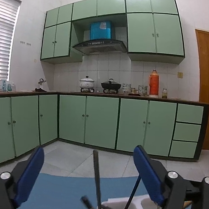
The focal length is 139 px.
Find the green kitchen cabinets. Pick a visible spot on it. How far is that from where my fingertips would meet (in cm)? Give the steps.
Where the fingertips would meet: pixel (88, 146), depth ≈ 13.1 cm
Green kitchen cabinets: pixel (100, 121), depth ≈ 184.8 cm
Forward = object depth − fingertip depth = 184.8 − 13.1 = 171.7 cm
Right of the fingertips ≈ 15.7 cm
Down from the fingertips ≈ 11.9 cm
Distance = √(forward² + right² + down²) = √(171.7² + 15.7² + 11.9²) = 172.8 cm
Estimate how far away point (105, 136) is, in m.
1.840
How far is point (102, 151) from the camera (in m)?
1.847
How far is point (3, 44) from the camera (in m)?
1.571
